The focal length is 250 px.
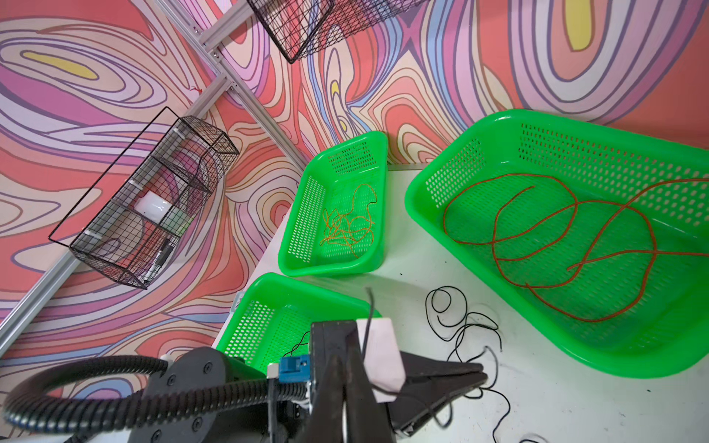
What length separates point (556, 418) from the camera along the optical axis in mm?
300

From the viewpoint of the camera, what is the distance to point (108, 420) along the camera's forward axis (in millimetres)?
85

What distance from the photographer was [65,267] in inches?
20.24

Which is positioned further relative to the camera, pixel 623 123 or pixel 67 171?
pixel 67 171

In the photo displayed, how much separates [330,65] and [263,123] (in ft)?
1.095

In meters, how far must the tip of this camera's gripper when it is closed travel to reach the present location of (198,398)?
0.064

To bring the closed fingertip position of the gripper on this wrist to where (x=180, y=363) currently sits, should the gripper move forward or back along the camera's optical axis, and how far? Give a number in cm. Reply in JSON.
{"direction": "forward", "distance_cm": 6.8}

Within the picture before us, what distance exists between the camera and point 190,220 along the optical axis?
56.8 cm

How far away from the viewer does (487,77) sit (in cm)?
43.7

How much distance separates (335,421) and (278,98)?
0.799 m

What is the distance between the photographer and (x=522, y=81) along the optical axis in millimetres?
416

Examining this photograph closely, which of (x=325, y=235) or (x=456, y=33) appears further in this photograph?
(x=325, y=235)

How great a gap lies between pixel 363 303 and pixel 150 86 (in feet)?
2.279

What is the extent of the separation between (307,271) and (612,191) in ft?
1.698

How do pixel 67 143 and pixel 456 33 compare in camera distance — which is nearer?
pixel 456 33

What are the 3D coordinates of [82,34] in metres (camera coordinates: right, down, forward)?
(-0.539, -0.366, 0.518)

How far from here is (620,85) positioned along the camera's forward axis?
36.3 centimetres

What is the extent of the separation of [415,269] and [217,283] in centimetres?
60.8

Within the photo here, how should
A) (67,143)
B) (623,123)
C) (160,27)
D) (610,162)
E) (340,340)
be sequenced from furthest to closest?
(160,27)
(67,143)
(623,123)
(610,162)
(340,340)

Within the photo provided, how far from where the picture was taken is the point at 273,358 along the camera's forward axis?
21.81 inches

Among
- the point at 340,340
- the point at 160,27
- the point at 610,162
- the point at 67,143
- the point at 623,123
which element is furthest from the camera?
the point at 160,27

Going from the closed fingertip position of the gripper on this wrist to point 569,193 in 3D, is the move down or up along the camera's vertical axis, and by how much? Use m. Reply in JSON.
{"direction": "up", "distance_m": 0.093}

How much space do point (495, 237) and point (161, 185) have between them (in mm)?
761

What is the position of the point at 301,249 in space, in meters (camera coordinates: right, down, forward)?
(-0.099, 0.069, 0.638)

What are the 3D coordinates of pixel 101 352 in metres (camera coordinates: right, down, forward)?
(-0.567, 0.293, 0.589)

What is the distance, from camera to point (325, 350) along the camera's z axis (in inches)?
4.66

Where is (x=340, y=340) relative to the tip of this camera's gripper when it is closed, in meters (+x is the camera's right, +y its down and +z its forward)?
(0.001, 0.004, 0.027)
